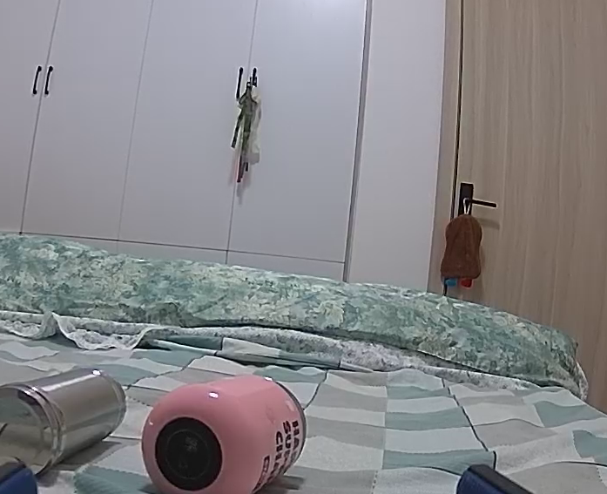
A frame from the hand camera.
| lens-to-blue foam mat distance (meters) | not visible |
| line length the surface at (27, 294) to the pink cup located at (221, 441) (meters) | 1.02 |
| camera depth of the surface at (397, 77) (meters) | 2.41 |
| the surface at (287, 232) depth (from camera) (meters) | 2.38 |
